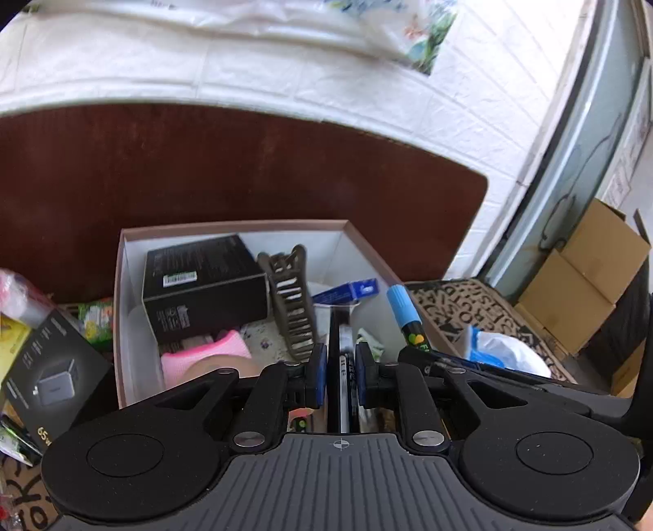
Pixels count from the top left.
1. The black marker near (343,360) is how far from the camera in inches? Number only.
5.0
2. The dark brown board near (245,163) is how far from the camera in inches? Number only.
10.9
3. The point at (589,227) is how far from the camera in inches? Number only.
33.7
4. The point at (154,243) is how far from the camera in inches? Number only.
10.0
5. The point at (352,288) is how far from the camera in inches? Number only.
11.7
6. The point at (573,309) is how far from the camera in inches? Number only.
37.3
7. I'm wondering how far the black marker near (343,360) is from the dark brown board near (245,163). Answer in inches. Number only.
9.1
